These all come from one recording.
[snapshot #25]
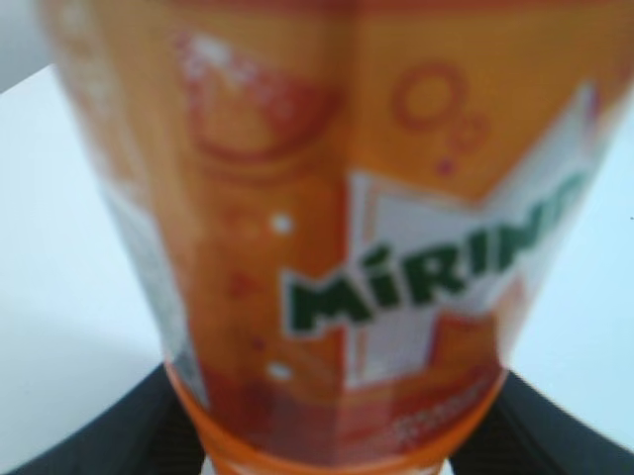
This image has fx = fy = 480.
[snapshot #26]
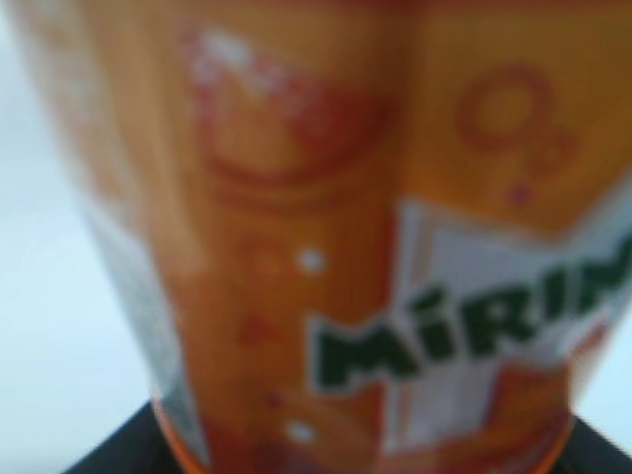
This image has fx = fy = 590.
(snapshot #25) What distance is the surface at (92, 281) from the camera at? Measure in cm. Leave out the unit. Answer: 19
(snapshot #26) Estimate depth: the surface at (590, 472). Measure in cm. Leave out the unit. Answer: 8
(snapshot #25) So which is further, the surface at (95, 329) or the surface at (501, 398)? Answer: surface at (95, 329)
